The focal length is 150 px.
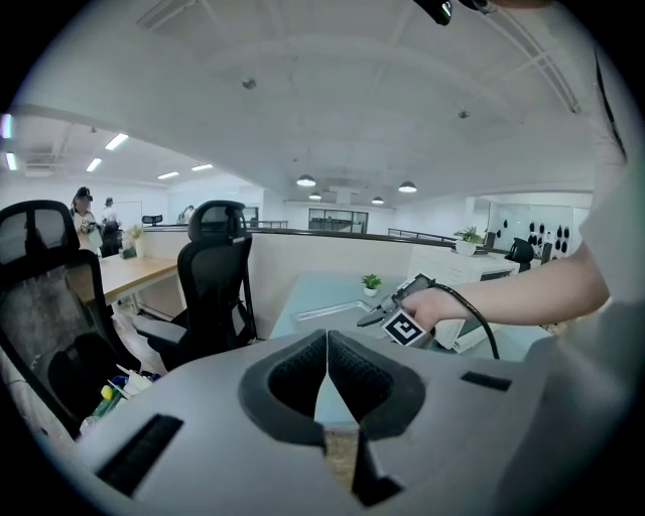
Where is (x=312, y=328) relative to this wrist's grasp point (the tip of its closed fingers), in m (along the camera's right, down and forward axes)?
(-0.048, 0.189, 0.366)

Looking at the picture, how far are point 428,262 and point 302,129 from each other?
427.4cm

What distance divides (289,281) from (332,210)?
21.154 feet

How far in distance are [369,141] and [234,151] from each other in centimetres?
339.4

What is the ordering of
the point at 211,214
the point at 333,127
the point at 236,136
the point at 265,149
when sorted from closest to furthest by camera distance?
the point at 211,214, the point at 236,136, the point at 333,127, the point at 265,149

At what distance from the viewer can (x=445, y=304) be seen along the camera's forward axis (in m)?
0.191

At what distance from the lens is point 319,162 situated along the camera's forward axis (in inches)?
191.26

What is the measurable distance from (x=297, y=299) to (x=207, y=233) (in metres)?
0.463

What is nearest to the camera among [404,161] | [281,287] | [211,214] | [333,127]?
[211,214]

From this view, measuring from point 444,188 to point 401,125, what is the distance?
2.292 metres

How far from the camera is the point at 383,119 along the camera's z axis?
8.495ft

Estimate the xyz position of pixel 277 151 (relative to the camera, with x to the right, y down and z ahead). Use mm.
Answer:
(-1439, -3160, 3998)

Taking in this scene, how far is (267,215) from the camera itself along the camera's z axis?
5.811 metres

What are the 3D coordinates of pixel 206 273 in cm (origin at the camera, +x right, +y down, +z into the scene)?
(-46.7, 7.2, 50.7)

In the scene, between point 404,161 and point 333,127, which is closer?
point 333,127

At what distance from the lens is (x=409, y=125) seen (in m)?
2.589

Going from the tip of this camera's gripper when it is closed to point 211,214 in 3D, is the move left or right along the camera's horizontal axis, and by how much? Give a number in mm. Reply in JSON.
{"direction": "left", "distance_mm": 456}

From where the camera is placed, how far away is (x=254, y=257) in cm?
98.3

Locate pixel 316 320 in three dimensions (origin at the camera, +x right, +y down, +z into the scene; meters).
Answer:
(-0.029, 0.233, 0.514)

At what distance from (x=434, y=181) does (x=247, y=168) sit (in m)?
5.521

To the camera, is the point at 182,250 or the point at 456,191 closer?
the point at 182,250

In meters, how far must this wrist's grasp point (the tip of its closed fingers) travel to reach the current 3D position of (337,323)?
0.442

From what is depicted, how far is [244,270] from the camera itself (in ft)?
2.890

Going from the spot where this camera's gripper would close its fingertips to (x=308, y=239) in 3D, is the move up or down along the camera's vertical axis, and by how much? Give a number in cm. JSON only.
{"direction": "up", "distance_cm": 15.5}

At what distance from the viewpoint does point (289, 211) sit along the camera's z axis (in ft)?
23.530

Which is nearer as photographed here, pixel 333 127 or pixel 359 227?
pixel 333 127

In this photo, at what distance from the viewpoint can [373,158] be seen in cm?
429.4
